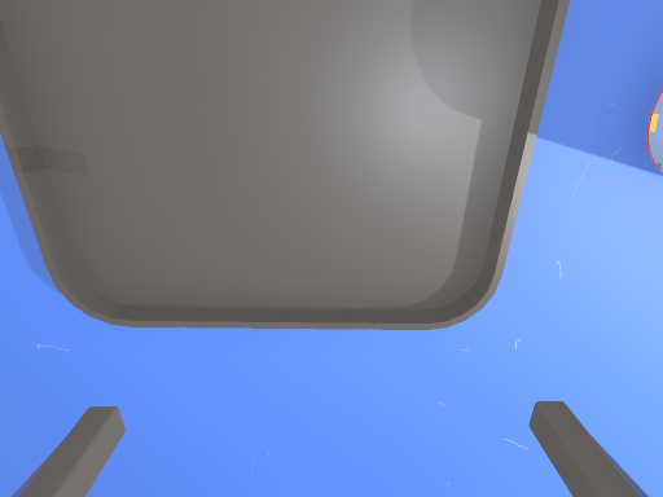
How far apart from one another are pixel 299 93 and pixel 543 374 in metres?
0.255

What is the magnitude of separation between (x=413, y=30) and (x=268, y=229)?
0.413 feet

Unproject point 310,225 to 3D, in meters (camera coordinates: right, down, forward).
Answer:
(-0.013, -0.013, 0.205)

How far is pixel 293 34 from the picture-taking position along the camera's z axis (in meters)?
0.166

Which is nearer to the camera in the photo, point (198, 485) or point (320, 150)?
point (320, 150)

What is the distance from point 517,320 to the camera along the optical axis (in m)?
0.237

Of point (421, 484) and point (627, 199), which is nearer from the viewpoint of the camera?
point (627, 199)

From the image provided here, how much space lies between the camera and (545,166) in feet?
0.642

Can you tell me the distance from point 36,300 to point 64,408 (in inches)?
3.77

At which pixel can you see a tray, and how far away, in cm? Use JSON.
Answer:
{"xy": [275, 154], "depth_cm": 18.8}

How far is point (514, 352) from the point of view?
0.249m

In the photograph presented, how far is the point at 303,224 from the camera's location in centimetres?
20.5

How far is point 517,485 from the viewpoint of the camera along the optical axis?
30.9 cm

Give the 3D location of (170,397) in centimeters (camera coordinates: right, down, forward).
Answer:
(-12.1, 11.2, 26.2)

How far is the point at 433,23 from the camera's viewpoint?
16.5cm

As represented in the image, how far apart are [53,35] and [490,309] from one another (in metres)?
0.284

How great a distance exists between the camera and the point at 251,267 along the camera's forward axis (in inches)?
8.48

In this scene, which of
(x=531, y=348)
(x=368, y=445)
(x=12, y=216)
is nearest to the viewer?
(x=12, y=216)
